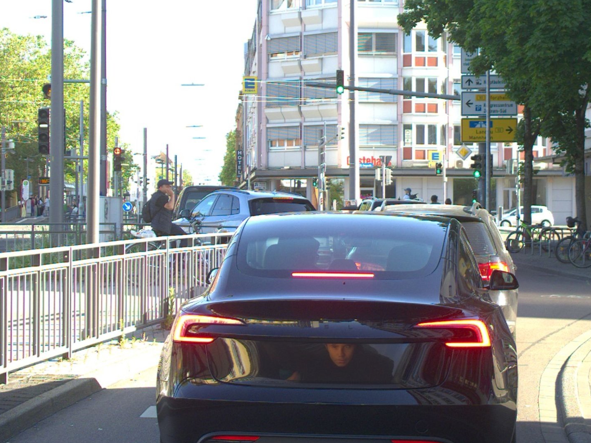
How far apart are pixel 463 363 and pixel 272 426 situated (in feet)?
3.09

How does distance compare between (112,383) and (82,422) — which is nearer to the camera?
(82,422)

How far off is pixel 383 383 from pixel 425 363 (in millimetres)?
215

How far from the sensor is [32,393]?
1001cm

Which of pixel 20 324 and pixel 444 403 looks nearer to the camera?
pixel 444 403

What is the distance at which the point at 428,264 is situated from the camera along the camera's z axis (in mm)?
7183

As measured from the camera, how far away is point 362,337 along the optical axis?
6.58 metres

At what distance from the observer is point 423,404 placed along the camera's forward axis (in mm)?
6481

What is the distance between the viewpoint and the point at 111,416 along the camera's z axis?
9840 mm

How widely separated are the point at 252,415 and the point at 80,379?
4.36 metres

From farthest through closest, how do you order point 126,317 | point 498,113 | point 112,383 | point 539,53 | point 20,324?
point 498,113 → point 539,53 → point 126,317 → point 112,383 → point 20,324

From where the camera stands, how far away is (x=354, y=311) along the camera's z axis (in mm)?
6627

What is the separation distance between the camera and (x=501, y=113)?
4867 cm

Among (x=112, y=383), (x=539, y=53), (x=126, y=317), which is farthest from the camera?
(x=539, y=53)

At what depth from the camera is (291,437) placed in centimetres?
663

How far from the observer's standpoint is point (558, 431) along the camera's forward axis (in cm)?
956

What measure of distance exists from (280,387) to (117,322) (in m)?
6.21

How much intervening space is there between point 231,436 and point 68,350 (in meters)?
5.06

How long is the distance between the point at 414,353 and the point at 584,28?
2223 centimetres

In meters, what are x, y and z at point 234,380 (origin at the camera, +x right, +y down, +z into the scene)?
(-0.29, 0.76, 6.82)

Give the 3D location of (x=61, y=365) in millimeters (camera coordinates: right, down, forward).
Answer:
(-1906, 1167, 11525)

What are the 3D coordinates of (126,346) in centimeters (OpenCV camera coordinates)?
(-155, 114, 1306)

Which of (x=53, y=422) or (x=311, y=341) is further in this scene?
(x=53, y=422)
